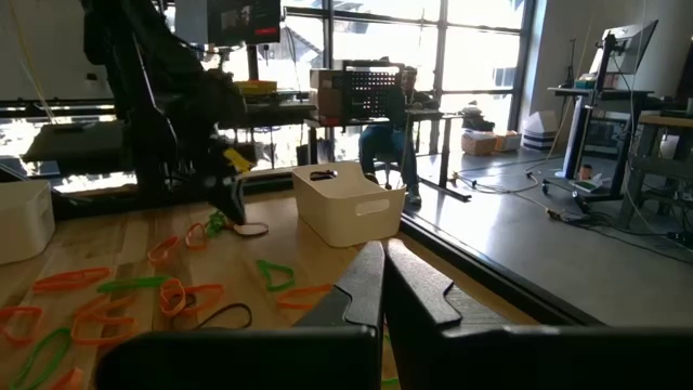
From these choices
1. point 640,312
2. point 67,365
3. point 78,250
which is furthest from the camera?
point 640,312

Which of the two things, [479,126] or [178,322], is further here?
[479,126]

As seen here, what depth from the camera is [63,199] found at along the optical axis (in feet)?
2.00

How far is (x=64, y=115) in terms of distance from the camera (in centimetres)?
253.1

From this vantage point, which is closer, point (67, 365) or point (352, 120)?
point (67, 365)

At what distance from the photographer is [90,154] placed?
86.5 centimetres

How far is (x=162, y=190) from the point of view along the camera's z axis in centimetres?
67.0

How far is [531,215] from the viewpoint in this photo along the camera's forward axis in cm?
290.3

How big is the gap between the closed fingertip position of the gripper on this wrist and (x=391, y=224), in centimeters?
44.2

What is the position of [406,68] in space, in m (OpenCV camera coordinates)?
(0.389, -0.933, 2.571)

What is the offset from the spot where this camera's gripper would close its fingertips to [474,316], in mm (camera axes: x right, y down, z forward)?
(11, 3, -48)

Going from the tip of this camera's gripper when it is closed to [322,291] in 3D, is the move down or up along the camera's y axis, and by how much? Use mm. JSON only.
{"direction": "down", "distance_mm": 95}

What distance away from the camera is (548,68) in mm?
4500

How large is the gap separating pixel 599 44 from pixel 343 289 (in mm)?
3680

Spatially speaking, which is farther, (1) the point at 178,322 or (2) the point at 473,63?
(2) the point at 473,63

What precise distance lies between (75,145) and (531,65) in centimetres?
496.3

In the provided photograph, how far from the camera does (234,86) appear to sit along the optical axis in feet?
1.59

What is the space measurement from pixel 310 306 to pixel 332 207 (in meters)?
0.15

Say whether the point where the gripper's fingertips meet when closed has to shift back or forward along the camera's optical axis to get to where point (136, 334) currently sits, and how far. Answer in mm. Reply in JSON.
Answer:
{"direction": "forward", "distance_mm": 232}

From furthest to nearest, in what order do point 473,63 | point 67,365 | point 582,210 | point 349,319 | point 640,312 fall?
point 473,63, point 582,210, point 640,312, point 67,365, point 349,319

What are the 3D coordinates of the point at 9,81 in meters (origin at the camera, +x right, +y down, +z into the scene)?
(-2.332, -0.772, 2.356)

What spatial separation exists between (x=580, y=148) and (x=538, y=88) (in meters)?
1.48

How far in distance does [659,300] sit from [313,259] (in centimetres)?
214.9

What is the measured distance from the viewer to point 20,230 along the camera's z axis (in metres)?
0.46

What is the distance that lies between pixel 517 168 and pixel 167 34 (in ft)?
14.01

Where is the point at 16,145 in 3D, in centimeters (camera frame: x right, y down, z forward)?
(-239.2, -35.7, 246.6)

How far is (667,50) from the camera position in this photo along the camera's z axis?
2.69m
